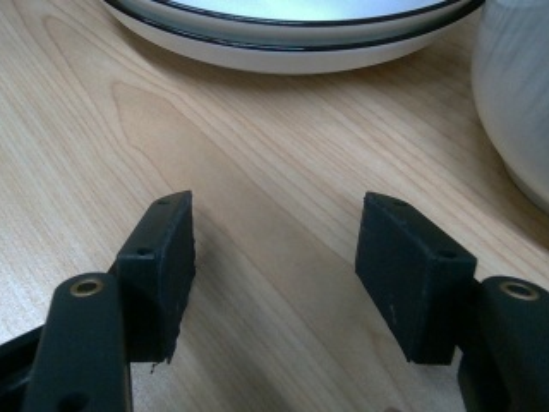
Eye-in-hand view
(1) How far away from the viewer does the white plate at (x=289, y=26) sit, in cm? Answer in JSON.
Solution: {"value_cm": 10.2}
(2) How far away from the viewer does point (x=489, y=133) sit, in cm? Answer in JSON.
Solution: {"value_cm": 10.6}
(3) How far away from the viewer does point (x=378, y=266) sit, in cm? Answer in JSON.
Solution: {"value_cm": 8.6}
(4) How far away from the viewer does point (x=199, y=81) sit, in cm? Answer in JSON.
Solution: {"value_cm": 14.4}
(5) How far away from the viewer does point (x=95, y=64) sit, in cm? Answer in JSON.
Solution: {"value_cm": 14.5}
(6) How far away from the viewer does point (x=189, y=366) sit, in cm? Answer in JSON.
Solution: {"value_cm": 9.3}
